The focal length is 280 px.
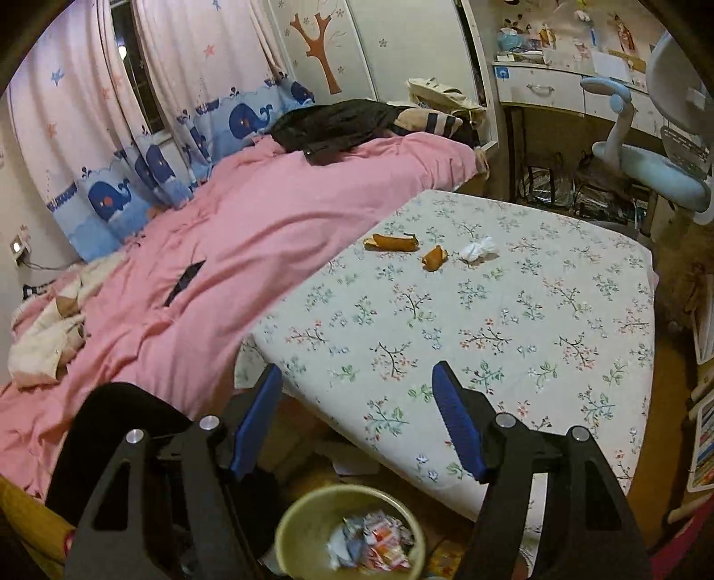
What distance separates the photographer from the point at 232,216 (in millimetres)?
666

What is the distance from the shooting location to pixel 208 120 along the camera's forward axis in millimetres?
1099

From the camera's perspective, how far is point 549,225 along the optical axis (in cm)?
39.5

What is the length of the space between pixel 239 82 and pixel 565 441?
1806mm

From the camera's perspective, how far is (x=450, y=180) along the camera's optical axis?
657 millimetres

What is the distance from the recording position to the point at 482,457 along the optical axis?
61mm

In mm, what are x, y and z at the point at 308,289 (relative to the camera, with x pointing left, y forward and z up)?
(74, 418, 16)

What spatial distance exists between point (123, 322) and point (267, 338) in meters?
0.360

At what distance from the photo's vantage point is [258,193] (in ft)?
2.272

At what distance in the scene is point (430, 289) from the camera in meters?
0.361

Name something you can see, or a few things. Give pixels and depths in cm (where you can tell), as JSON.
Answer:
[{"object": "floral table", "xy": [513, 321], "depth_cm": 28.3}, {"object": "blue chair", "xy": [661, 170]}, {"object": "crumpled white tissue", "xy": [478, 250], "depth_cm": 36.7}, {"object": "small orange peel", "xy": [434, 258], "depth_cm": 38.4}, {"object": "bin", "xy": [308, 513]}, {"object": "pink bed", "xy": [246, 250], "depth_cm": 46.0}]

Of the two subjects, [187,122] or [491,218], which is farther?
[187,122]

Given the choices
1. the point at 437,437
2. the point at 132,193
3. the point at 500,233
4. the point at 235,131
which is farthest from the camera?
the point at 235,131

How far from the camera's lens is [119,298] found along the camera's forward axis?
566 millimetres

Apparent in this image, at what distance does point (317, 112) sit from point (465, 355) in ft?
4.439

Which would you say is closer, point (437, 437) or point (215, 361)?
point (437, 437)

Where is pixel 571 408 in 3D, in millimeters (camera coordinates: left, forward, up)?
(-203, 185, -102)

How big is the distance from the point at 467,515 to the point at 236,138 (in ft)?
5.755
